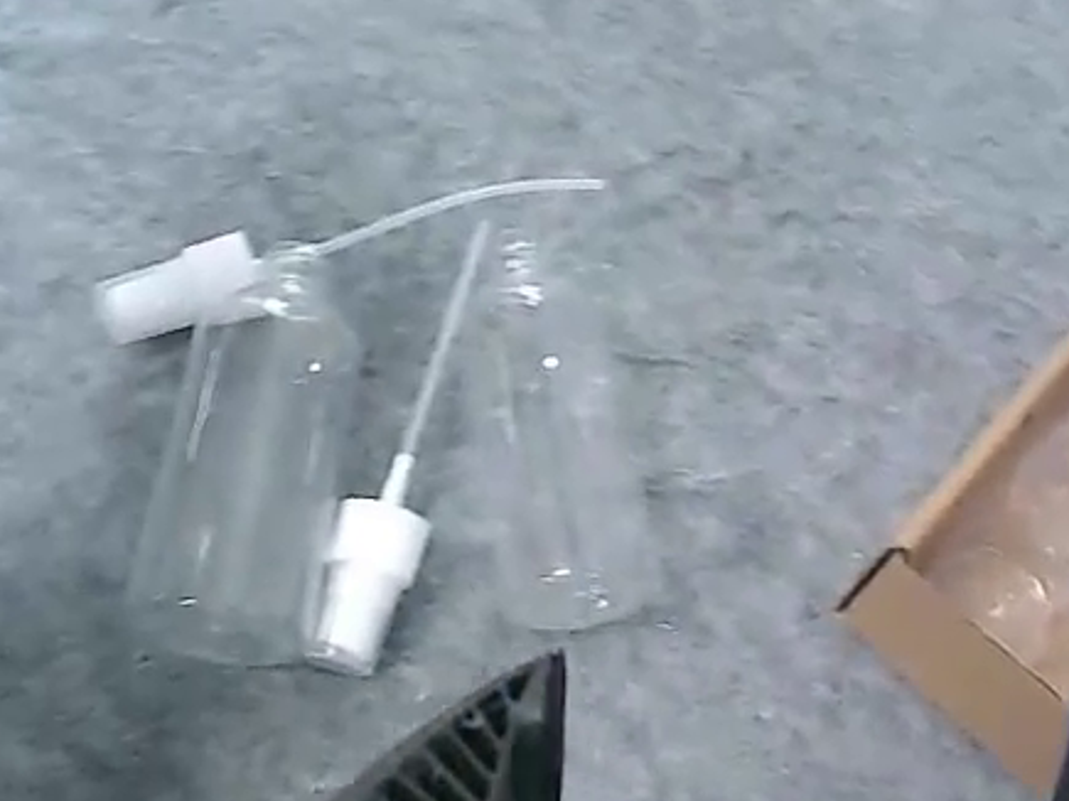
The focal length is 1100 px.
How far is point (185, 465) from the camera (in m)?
0.282
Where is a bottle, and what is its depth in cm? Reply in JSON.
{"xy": [229, 563], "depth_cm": 27.7}
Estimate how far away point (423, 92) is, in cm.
36.9
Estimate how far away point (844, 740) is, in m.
0.301
